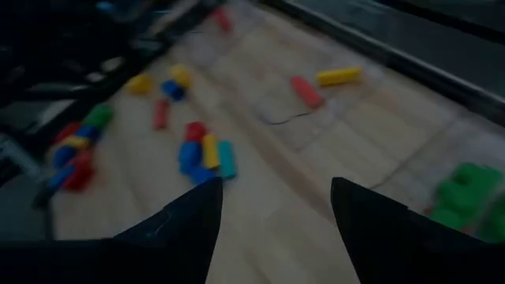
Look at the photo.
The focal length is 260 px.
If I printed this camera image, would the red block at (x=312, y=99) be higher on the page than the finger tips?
Yes.
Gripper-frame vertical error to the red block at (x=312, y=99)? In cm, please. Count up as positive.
-3.2
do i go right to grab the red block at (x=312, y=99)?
Yes.
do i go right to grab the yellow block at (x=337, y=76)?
Yes.
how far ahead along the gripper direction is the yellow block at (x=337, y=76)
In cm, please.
36.9
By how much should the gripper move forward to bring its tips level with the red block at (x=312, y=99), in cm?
35.7
